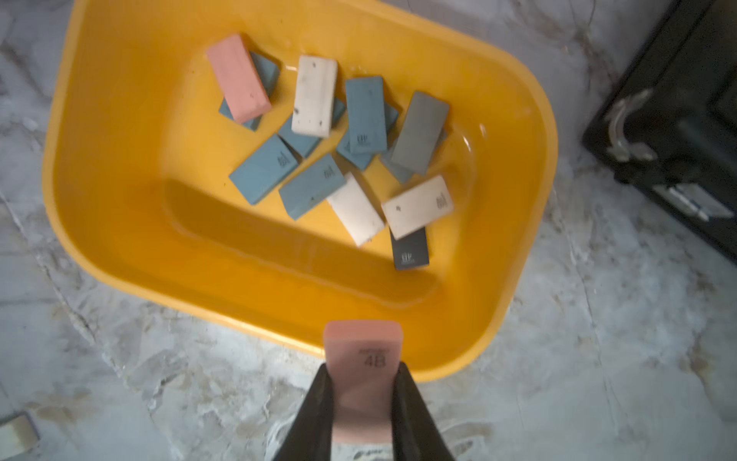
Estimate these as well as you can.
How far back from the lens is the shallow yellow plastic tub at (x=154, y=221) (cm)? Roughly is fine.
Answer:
17
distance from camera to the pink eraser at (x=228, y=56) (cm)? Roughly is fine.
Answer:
16
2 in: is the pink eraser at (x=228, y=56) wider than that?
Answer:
No
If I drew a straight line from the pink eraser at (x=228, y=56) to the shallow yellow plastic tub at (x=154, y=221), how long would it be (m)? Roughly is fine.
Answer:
0.11
